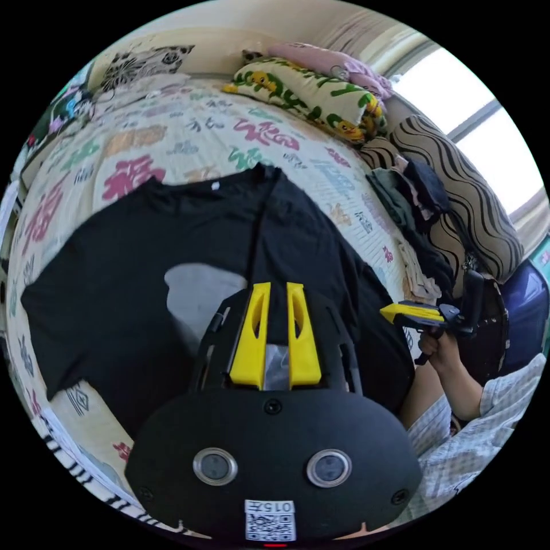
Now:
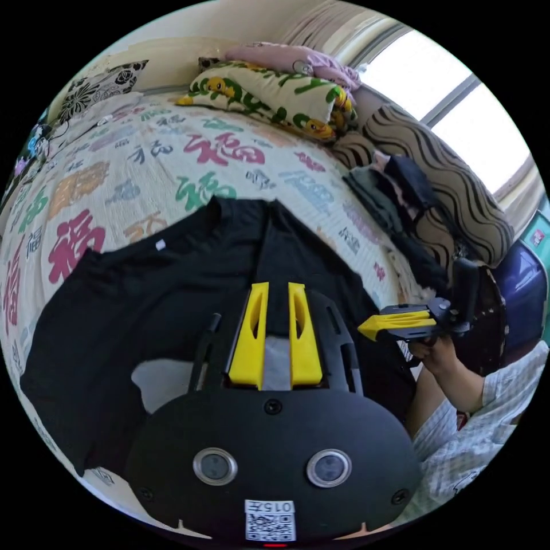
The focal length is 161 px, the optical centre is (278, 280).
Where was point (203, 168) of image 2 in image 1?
[250, 144]
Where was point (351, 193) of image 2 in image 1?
[371, 189]
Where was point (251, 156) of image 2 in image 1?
[288, 143]
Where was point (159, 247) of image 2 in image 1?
[214, 187]
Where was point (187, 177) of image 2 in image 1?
[237, 147]
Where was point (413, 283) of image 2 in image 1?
[419, 273]
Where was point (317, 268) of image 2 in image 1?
[333, 229]
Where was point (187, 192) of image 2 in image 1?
[238, 157]
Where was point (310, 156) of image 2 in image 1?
[338, 153]
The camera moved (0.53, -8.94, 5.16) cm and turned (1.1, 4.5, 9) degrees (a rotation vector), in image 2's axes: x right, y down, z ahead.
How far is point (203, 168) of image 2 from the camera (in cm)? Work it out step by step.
Match in image 1: (250, 144)
Lens distortion: too large to triangulate
Depth by eye ≈ 26.3 cm
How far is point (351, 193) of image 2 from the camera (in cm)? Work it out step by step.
Match in image 1: (371, 189)
Lens distortion: too large to triangulate
Depth by eye ≈ 52.4 cm
